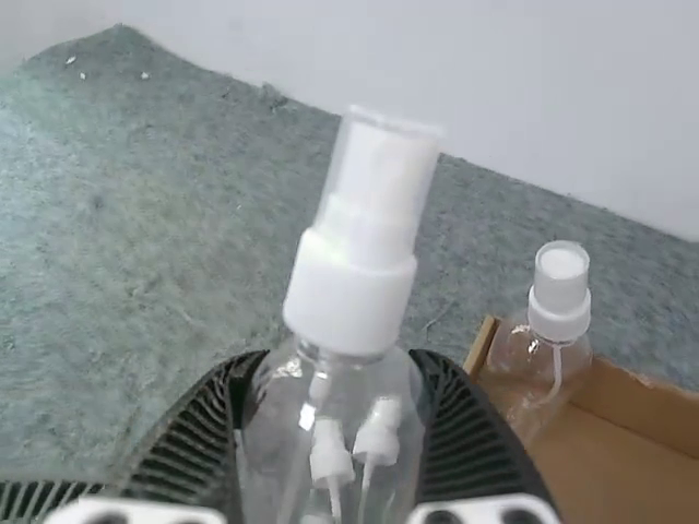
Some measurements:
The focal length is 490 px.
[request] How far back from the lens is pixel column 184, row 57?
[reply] Depth: 71.7 cm.
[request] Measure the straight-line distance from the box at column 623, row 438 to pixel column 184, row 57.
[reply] 71.3 cm
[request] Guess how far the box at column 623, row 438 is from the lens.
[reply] About 36.9 cm.
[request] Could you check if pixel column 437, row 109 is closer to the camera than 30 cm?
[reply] no
